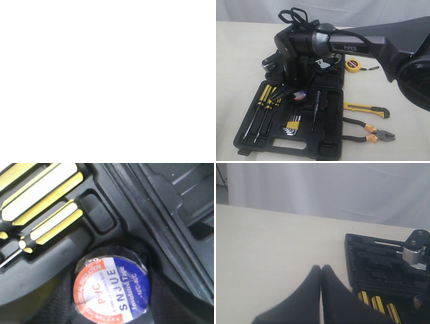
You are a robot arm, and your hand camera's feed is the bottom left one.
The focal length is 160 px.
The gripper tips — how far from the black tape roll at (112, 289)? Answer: 1.5 centimetres from the fingertips.
